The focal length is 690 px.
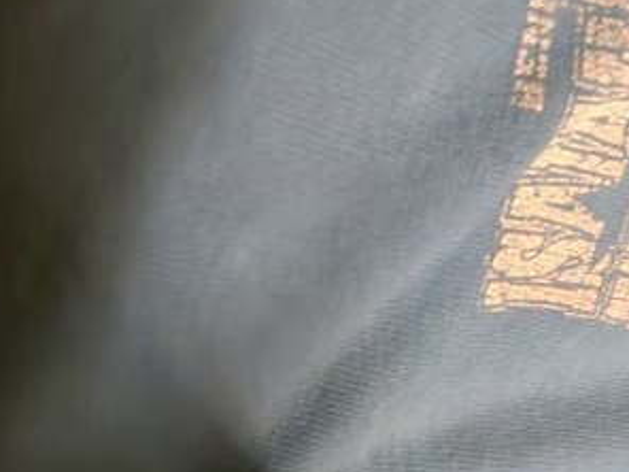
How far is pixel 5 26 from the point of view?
6.2 cm

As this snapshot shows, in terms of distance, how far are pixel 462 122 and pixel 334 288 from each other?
0.084ft

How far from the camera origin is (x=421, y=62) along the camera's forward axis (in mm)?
82

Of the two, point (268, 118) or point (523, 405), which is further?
point (523, 405)

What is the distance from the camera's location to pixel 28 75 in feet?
0.21

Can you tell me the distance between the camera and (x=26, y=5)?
0.06 m

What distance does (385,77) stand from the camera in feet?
0.27

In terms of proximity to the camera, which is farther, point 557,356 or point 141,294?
point 557,356

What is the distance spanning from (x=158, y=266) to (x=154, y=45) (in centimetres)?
2.4

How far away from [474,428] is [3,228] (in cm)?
7.4

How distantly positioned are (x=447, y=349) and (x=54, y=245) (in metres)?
0.06

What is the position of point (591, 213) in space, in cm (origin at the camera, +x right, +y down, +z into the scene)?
(3.9, -0.3, 10.3)

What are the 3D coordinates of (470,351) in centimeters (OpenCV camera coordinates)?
(2.2, 1.7, 10.0)

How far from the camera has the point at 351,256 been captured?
8.7 cm

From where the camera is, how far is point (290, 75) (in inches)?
3.02

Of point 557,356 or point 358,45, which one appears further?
point 557,356

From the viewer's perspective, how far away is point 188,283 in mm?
79

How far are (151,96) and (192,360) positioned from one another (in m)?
0.03

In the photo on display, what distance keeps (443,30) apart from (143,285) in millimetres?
45

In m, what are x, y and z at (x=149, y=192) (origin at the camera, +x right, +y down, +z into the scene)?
(-0.018, -0.005, 0.074)

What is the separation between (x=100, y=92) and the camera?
0.223 ft
